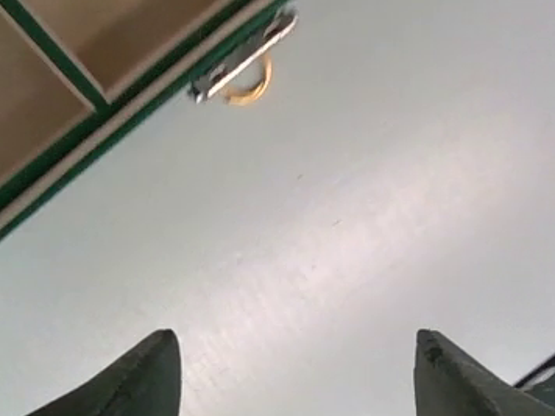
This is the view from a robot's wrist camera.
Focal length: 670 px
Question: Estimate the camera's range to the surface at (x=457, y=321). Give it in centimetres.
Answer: I'd estimate 29.4 cm.

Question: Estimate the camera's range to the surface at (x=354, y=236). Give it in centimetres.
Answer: I'd estimate 27.3 cm.

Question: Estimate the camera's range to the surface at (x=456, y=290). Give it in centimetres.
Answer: I'd estimate 29.1 cm.

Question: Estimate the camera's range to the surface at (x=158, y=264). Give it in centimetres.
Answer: I'd estimate 25.3 cm.

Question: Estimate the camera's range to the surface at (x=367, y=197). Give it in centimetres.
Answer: I'd estimate 27.1 cm.

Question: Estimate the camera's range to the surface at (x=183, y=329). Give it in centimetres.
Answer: I'd estimate 26.1 cm.

